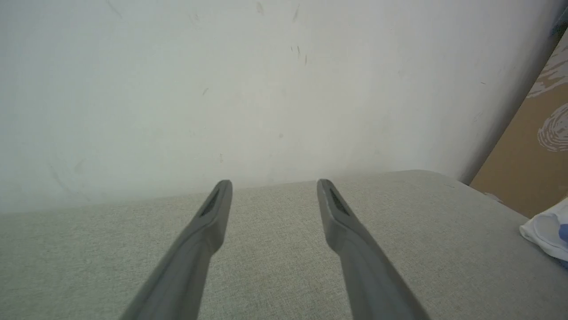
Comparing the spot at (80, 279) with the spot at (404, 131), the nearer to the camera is the spot at (80, 279).
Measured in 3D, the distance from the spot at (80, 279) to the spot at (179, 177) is 24.4 centimetres.
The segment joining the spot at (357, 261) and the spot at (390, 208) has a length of 28.7 centimetres.
